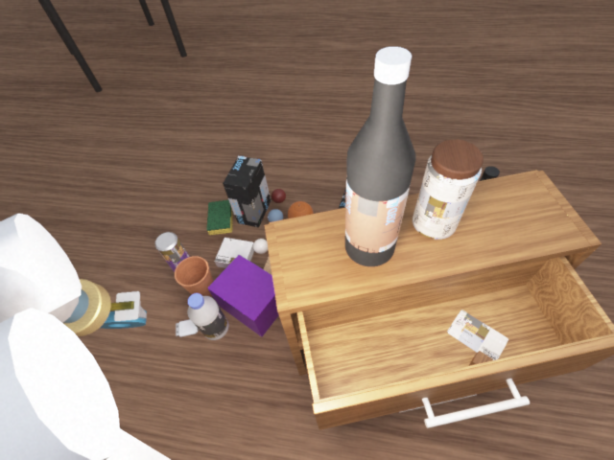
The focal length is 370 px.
**Estimate the camera's range to the jar located at (446, 188). I need it in cm. Format: JSON**
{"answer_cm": 46}

**How far are the bottle located at (380, 166) and the jar located at (446, 188) from each other? I need it in cm. Format: JSON**
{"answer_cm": 13}

**What's the 3D distance the spot at pixel (99, 200) to the plug located at (185, 329)? I need it in cm. Format: JSON**
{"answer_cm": 55}

